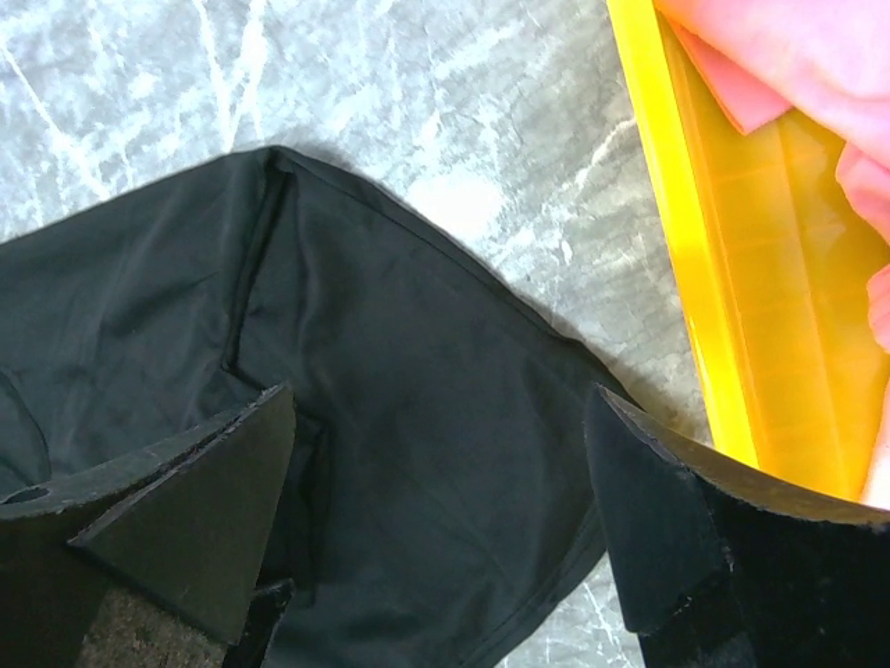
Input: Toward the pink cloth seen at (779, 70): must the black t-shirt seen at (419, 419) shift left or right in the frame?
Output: Right.
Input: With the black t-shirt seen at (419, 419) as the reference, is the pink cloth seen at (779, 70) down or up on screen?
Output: Up.
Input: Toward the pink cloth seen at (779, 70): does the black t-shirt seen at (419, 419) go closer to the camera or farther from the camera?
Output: Closer.
